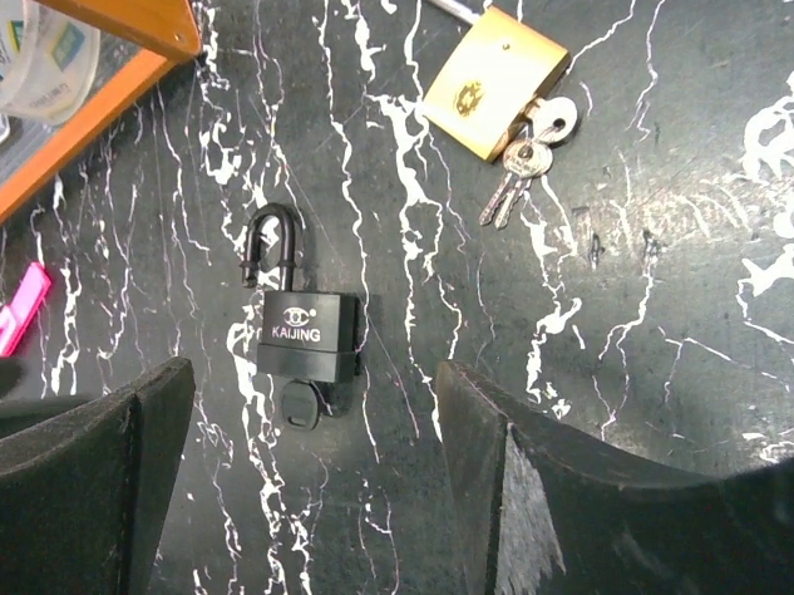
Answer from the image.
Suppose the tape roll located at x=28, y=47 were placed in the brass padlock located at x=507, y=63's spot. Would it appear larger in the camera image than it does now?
Yes
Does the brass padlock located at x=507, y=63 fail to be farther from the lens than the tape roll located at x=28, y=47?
Yes
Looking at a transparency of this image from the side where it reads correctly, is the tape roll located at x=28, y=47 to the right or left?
Left
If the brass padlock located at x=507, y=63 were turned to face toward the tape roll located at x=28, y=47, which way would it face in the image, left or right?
Left
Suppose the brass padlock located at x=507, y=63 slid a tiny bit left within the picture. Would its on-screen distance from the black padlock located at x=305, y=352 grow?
No
